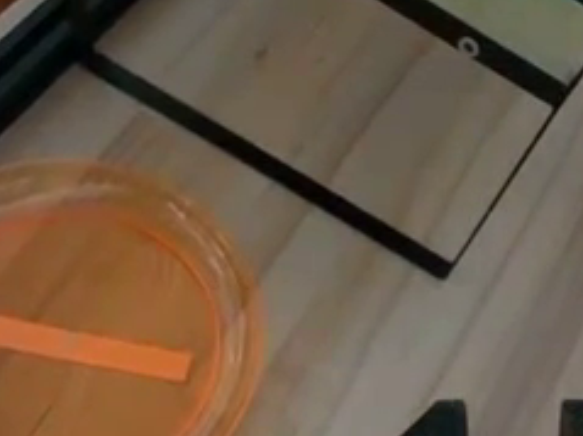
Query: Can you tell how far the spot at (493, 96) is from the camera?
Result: ~42.6 centimetres.
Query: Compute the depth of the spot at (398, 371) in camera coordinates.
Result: ~34.9 centimetres.
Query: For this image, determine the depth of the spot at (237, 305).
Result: ~35.7 centimetres.
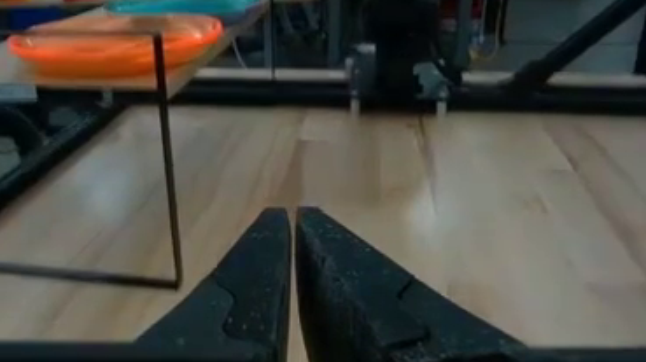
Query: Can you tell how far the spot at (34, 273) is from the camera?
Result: ~40.5 centimetres.
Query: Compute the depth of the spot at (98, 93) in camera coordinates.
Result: ~34.1 centimetres.
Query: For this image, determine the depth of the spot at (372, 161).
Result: ~59.7 centimetres.
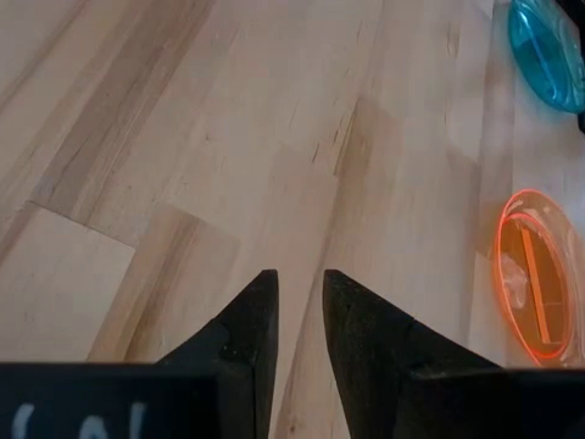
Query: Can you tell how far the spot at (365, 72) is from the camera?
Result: ~28.5 centimetres.
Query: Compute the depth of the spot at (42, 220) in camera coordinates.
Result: ~15.0 centimetres.
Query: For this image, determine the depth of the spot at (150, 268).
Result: ~16.9 centimetres.
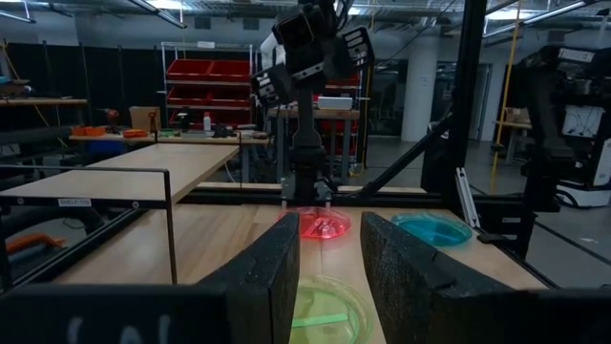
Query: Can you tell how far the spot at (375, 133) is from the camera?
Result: ~466.5 centimetres.
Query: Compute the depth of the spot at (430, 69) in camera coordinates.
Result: ~453.0 centimetres.
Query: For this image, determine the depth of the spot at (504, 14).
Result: ~424.6 centimetres.
